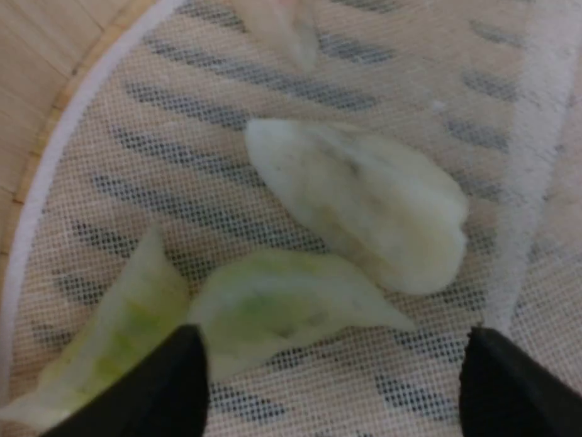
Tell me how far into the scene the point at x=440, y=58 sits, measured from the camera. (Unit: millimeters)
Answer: approximately 150 millimeters
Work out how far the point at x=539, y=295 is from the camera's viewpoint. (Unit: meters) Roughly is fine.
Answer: approximately 0.13 meters
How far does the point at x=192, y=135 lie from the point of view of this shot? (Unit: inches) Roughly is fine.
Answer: approximately 6 inches
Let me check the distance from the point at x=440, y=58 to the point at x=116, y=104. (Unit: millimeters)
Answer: approximately 87 millimeters
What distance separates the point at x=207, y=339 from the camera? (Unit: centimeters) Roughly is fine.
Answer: approximately 13 centimeters
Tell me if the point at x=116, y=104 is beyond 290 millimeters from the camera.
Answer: nope
